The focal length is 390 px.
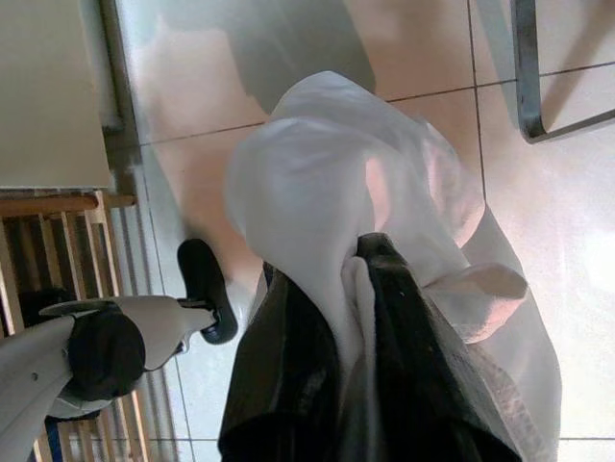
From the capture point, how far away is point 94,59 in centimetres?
61.9

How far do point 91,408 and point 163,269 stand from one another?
347mm

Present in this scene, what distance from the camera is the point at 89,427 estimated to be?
0.746 meters

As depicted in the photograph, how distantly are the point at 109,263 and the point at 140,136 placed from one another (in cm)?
23.5

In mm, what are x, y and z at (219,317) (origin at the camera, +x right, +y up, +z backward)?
(-150, -152, -659)

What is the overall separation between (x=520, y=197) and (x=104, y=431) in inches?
34.10

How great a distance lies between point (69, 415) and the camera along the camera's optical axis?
13.65 inches

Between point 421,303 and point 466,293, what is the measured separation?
1.49 inches

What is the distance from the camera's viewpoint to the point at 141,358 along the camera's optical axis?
0.388 metres

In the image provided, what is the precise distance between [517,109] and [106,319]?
596 mm

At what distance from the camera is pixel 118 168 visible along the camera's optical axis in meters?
0.680

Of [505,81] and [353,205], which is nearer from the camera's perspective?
[353,205]

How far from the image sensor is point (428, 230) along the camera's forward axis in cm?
12.3

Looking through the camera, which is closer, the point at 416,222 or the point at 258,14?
the point at 416,222

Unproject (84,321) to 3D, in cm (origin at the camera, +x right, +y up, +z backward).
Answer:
(-20.7, -8.7, -35.7)

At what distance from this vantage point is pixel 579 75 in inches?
21.18

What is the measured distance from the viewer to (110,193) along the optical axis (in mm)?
678

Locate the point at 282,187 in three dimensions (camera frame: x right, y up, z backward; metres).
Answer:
(-0.006, 0.009, -0.090)

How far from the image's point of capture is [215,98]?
0.620 metres

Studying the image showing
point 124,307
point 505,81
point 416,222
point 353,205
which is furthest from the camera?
point 505,81

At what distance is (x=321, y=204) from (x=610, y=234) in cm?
67.4

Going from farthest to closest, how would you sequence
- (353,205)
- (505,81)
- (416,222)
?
(505,81) → (416,222) → (353,205)

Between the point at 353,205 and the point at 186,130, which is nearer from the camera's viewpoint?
the point at 353,205
